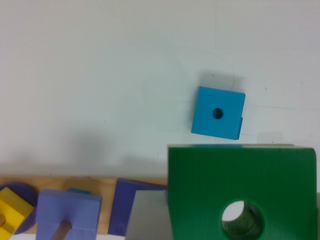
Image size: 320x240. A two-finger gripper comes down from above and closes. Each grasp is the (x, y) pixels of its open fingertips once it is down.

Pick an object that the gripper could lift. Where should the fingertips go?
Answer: [[187, 108], [245, 117]]

